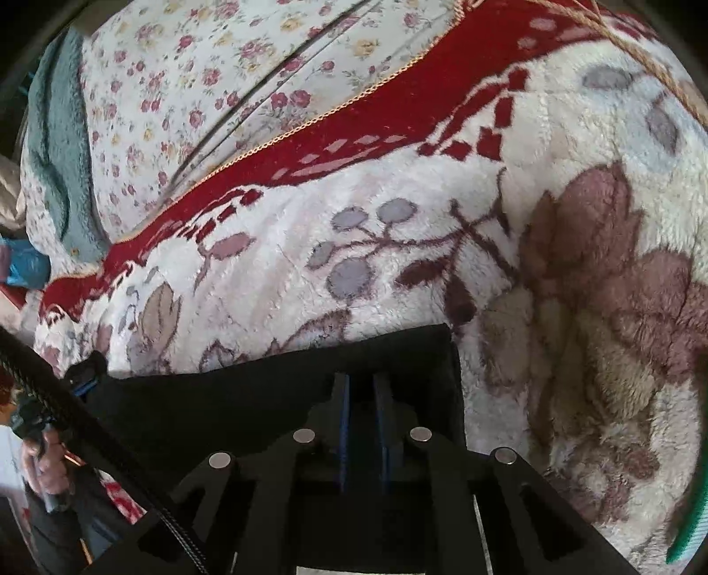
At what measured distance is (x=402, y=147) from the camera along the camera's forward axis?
19.4 cm

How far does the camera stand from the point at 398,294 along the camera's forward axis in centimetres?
14.0

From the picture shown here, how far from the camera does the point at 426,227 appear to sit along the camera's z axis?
15.3cm

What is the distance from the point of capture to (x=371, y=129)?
220 millimetres

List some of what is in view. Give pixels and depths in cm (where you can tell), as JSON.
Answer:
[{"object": "black pants", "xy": [275, 398], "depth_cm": 12.8}, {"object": "teal fleece garment", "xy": [53, 146]}, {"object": "floral sheet", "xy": [199, 89]}, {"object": "white plush blanket", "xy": [398, 247], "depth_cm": 15.2}]

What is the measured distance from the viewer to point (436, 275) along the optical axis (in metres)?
0.14

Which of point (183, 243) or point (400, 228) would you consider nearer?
point (400, 228)

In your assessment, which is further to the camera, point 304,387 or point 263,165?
point 263,165

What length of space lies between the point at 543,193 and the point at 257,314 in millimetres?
187

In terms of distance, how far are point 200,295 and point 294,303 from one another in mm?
93

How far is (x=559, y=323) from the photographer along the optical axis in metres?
0.11

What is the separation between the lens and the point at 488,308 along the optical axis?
0.13 m

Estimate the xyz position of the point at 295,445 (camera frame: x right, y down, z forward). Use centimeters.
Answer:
(-1.8, 3.9, 7.3)

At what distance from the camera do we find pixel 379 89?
21.9 cm

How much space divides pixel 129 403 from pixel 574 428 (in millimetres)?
302

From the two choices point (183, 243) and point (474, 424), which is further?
point (183, 243)

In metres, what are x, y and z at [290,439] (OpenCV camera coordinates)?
(-0.020, 0.039, 0.076)
